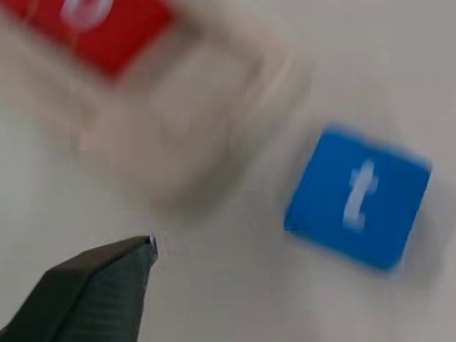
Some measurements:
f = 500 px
Question: teleop here, will the blue block near 355,204 fit between the pads at 0.06 metres open?
Answer: Yes

Question: What is the distance between the camera and the blue block near 355,204?
Answer: 0.147 metres

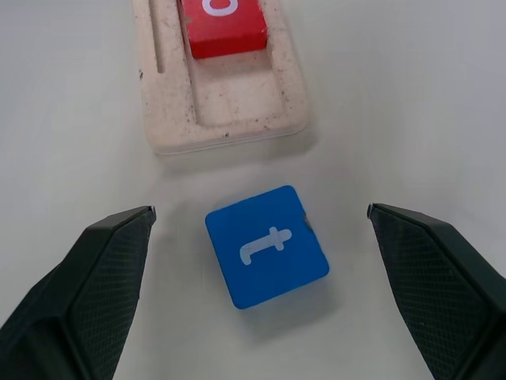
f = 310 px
Question: What is the distance between the camera and the blue block?
Answer: 0.095 metres

